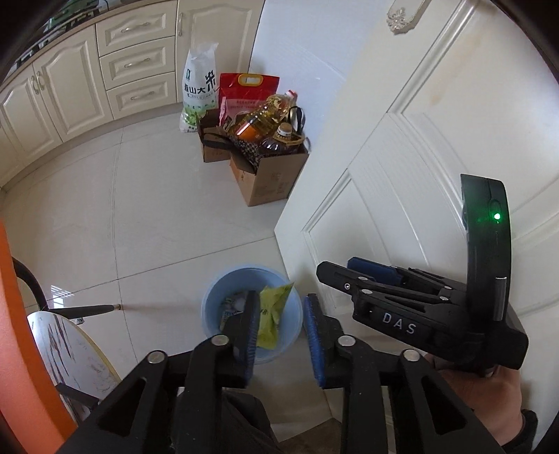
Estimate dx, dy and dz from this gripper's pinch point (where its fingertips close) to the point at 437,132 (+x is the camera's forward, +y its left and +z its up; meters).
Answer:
(0.073, -0.194, 0.178)

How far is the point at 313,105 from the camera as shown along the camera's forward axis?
0.639 m

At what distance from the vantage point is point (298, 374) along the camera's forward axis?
0.779 meters

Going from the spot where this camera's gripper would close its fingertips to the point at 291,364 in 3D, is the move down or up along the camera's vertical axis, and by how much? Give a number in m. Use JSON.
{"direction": "down", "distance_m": 0.414}

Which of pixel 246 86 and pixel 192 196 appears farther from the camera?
pixel 192 196

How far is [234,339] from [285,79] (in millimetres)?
979

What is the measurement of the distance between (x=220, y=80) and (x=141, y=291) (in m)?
0.909

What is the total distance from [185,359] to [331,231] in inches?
18.60

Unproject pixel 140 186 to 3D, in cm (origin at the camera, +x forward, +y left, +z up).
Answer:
(90.9, 68.2, 29.5)

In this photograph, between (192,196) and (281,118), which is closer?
(281,118)

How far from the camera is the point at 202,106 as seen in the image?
87.2 cm

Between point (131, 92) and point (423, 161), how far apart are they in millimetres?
1381

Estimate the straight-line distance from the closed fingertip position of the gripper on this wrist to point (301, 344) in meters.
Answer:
0.778

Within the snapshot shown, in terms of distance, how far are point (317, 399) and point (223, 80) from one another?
1348mm

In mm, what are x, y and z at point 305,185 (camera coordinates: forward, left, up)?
(619, -66, 174)

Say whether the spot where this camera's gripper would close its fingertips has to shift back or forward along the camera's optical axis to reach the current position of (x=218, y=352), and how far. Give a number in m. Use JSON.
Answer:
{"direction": "back", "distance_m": 0.058}

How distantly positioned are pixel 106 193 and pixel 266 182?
2.682 ft

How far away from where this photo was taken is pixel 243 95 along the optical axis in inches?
30.37

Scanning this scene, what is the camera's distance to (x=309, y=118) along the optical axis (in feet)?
2.251

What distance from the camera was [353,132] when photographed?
1.153ft

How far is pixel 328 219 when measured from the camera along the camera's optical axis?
520 millimetres

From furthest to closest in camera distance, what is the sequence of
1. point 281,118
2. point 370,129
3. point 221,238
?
point 221,238, point 281,118, point 370,129

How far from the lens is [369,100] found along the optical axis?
28.6 centimetres

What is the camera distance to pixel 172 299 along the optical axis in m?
0.786

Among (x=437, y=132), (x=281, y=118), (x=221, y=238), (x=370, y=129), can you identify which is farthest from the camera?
(x=221, y=238)

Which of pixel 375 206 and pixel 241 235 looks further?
pixel 241 235

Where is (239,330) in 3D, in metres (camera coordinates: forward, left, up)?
(0.086, 0.017, -0.033)
